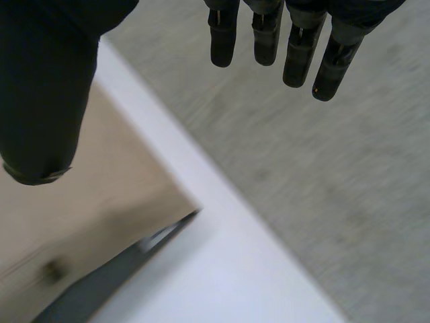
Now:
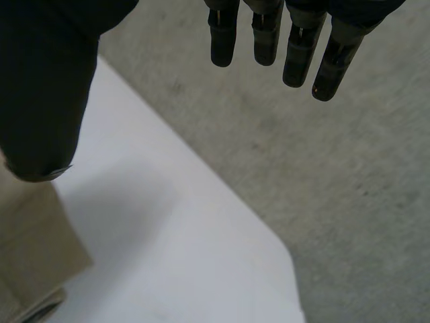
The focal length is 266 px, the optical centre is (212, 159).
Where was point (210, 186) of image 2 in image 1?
[291, 280]
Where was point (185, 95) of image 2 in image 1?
[269, 183]
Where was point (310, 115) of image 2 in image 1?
[407, 214]
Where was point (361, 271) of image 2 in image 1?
out of view
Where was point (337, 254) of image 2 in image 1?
out of view
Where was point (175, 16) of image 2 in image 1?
[263, 112]
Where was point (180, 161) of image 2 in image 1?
[261, 251]
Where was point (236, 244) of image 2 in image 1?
out of view
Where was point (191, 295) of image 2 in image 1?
out of view
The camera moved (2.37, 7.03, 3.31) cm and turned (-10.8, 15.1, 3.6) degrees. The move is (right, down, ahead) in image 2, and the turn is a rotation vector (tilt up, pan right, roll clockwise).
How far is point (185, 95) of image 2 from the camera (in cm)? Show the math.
In image 1: (269, 183)
Lens distortion: small
Without the rotation = (269, 183) rotated by (10.8, -15.1, -3.6) degrees = (198, 131)
Parallax in y = 131 − 95 = 36 px
Pixels from centre = 131 − 159 = -28 px
Depth = (focal length × move down − pixels from centre × move ahead) / parallax = (266 × 7.03 − (-28) × 3.31) / 36 = (1869.98 − (-92.68)) / 36 = 1962.66 / 36 = 54.5 cm
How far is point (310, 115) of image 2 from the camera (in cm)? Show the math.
In image 1: (407, 214)
Lens distortion: small
Without the rotation = (407, 214) rotated by (10.8, -15.1, -3.6) degrees = (314, 151)
Parallax in y = 151 − 115 = 36 px
Pixels from centre = 151 − 159 = -8 px
Depth = (focal length × move down − pixels from centre × move ahead) / parallax = (266 × 7.03 − (-8) × 3.31) / 36 = (1869.98 − (-26.48)) / 36 = 1896.46 / 36 = 52.7 cm
